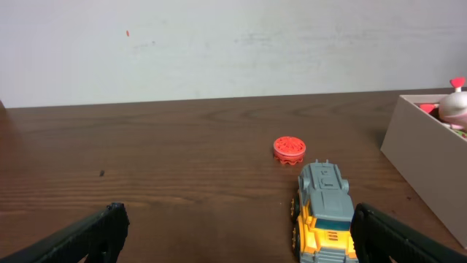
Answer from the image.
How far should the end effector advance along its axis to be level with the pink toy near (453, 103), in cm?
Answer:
23.4 cm.
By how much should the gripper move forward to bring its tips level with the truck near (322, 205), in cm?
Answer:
10.1 cm.
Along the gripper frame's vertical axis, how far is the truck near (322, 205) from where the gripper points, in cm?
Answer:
Down: 9.1 cm.
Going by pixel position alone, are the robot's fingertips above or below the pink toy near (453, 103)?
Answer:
Below.
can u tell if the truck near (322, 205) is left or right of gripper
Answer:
Right.
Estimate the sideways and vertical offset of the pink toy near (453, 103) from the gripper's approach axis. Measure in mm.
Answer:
Right: 297 mm; down: 34 mm.
